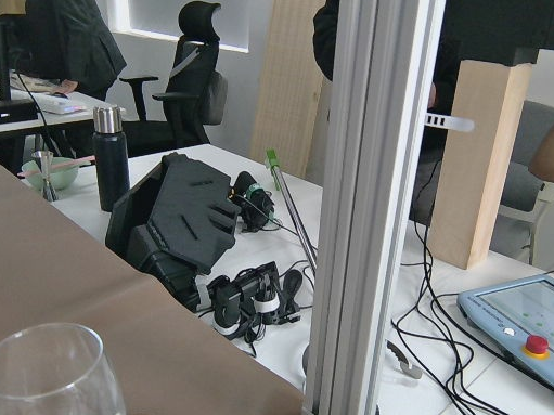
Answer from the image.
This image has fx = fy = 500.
**Question:** Depth of the surface at (481,325) from the viewer? No need to be exact. Tell me briefly.
**Answer:** Somewhere near 0.72 m.

**Question:** Determine the additional camera distance of the surface at (479,380) over the surface at (424,41). No need to be exact. Tell me briefly.
**Answer:** Roughly 0.34 m.

**Question:** How far apart are the surface at (481,325) and the surface at (244,235) in real space, point to point? No need to be exact. Tell me briefly.
**Answer:** roughly 0.45 m

**Question:** Quick one: depth of the surface at (499,170)? No need to be exact. Tell me briefly.
**Answer:** The surface at (499,170) sits about 0.88 m away.

**Question:** The surface at (526,36) — depth? No need to be exact. Tell me briefly.
**Answer:** Close to 0.84 m.

**Question:** Please tell me the depth of the surface at (290,238) as seen from the camera. No need to be exact. Tell me briefly.
**Answer:** The surface at (290,238) sits about 0.95 m away.

**Question:** Please give distance of the surface at (290,238) from the surface at (499,170). No need to be exact. Tell me briefly.
**Answer:** Somewhere around 0.40 m.

